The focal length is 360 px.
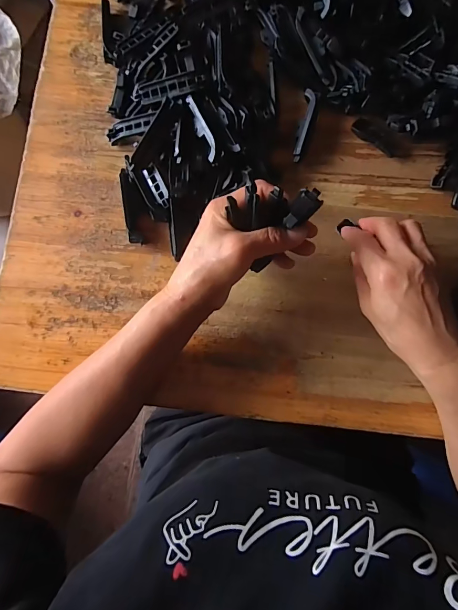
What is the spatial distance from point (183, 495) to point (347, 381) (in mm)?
176

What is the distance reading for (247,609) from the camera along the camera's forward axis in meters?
0.187

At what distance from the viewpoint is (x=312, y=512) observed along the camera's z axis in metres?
0.238

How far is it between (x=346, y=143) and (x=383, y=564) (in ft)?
1.088

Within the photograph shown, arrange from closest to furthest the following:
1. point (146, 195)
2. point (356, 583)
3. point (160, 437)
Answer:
point (356, 583) → point (146, 195) → point (160, 437)

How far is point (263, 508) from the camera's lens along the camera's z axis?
0.237 m

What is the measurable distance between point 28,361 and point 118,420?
109 mm

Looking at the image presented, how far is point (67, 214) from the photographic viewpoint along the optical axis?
35.2 centimetres

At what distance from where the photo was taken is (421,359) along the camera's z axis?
0.275 metres

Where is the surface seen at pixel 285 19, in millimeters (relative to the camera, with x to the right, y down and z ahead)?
(55, -277, 315)

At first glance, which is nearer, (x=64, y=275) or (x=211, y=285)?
(x=211, y=285)

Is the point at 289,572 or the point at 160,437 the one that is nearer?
the point at 289,572

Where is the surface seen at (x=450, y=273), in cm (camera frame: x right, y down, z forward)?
(21.1, -3.2, 33.5)

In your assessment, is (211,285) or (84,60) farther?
(84,60)

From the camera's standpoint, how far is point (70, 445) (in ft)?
0.968

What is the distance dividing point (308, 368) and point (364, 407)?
0.062 meters

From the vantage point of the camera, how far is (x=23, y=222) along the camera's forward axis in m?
0.352

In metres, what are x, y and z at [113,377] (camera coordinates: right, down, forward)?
(-0.089, 0.054, 0.286)

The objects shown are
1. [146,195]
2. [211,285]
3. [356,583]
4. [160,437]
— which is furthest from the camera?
[160,437]

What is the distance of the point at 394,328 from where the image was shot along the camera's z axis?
280 mm

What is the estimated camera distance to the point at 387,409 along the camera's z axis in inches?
13.41

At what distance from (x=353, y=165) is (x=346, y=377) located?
20.8cm

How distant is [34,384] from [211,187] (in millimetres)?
247
